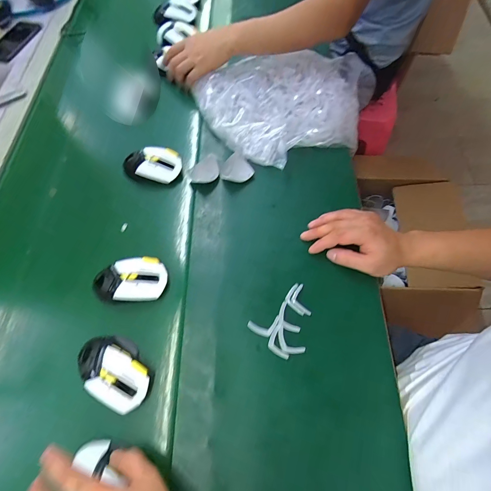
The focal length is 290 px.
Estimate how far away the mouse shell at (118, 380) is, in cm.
40.4
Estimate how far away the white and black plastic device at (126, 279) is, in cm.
46.1
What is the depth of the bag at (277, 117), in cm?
60.3
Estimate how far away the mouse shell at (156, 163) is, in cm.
56.4
